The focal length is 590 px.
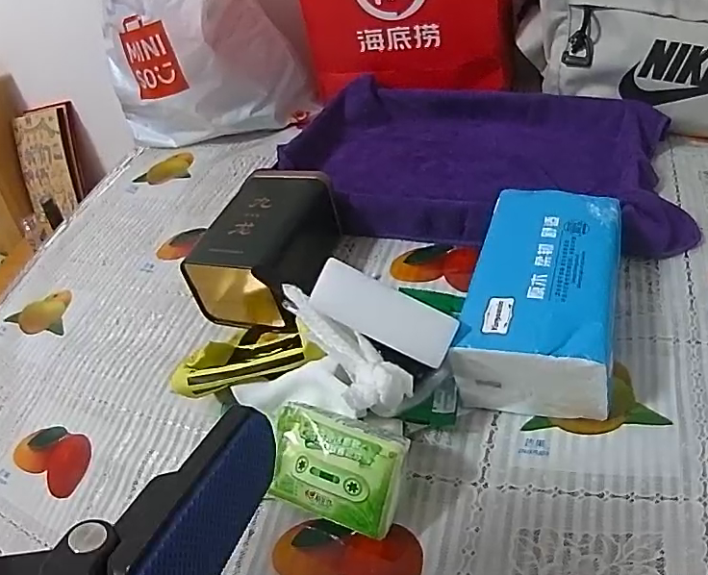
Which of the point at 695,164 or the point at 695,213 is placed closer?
the point at 695,213

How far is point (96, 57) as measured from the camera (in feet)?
2.910

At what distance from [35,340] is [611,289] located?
489mm

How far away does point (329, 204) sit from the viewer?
1.570 feet

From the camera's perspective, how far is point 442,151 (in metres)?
0.576

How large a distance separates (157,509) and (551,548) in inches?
9.64

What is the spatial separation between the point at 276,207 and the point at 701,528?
1.177 feet

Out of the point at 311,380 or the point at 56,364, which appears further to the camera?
the point at 56,364

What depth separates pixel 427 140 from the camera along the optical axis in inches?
23.65

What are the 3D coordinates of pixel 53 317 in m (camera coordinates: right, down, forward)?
(-0.295, 0.033, 0.520)

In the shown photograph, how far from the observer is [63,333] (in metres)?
0.498

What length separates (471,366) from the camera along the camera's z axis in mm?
324

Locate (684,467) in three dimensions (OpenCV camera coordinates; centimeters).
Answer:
(17.4, 10.4, 27.7)

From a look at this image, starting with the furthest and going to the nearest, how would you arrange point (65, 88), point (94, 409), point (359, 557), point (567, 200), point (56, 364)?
point (65, 88)
point (56, 364)
point (94, 409)
point (567, 200)
point (359, 557)

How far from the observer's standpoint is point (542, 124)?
567 millimetres

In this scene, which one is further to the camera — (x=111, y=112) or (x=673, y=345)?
(x=111, y=112)

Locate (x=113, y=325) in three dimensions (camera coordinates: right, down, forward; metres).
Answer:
(-0.214, 0.035, 0.492)

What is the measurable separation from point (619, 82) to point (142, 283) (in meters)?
0.499

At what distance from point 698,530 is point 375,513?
16.7cm

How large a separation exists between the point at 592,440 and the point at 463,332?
0.317ft

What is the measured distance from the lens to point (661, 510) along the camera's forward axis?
265 mm

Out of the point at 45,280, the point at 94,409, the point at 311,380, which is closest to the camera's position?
the point at 311,380

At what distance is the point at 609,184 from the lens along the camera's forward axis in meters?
0.465
